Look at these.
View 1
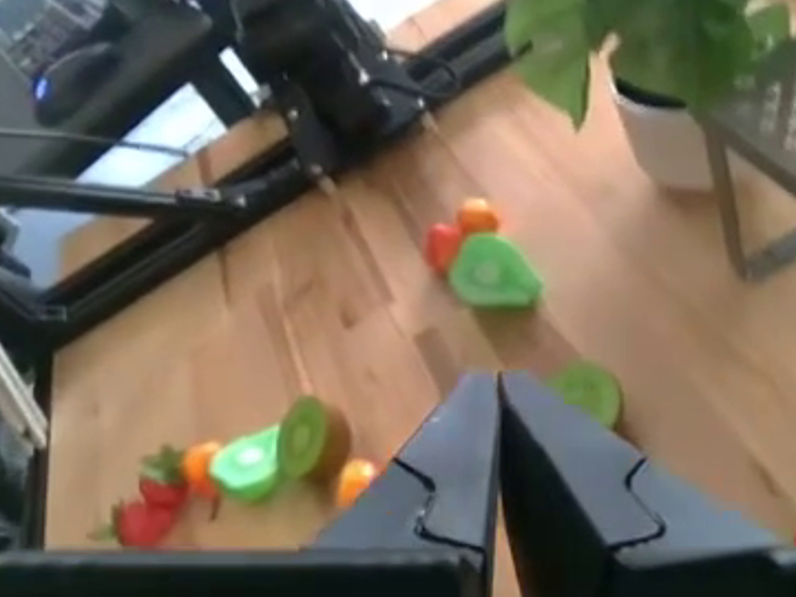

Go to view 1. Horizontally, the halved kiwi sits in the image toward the right.
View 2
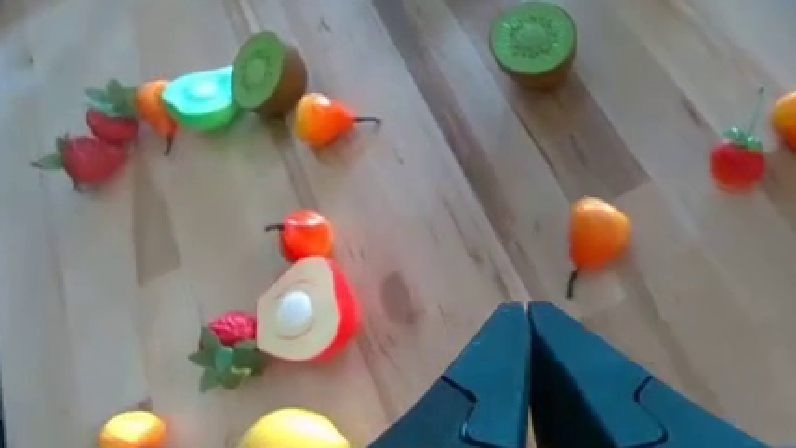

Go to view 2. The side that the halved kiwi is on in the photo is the right.
